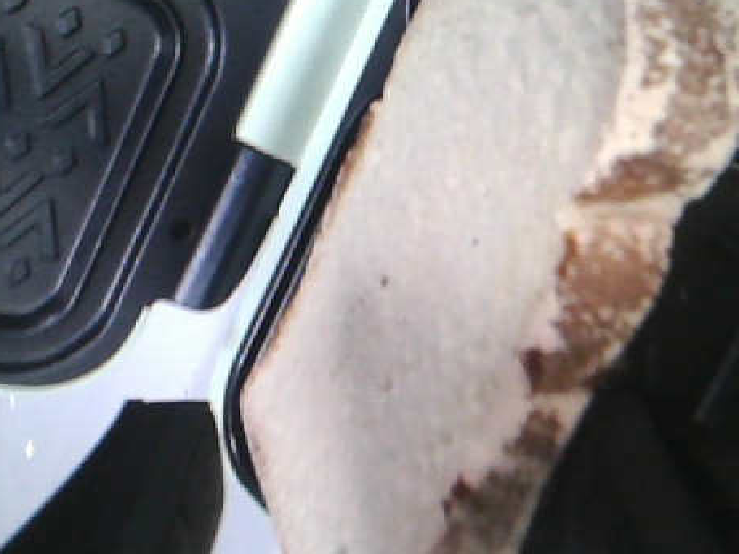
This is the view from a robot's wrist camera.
Depth ordering question: the point at (443,136) in front of the point at (138,136) relative to the camera? Return a boolean.
Answer:
True
Depth ordering question: the point at (122,68) in front of the point at (335,417) relative to the camera? Return a boolean.
Answer:
False
Depth ordering question: the point at (82,503) in front of the point at (23,85) relative to the camera? Return a boolean.
Answer:
True
Depth to the point at (258,172), please. Say it as you would aloud.
Answer:
Nine inches
Please give distance of the point at (82,503) from the point at (138,136). Say it as you would aloud.
Answer:
Five inches
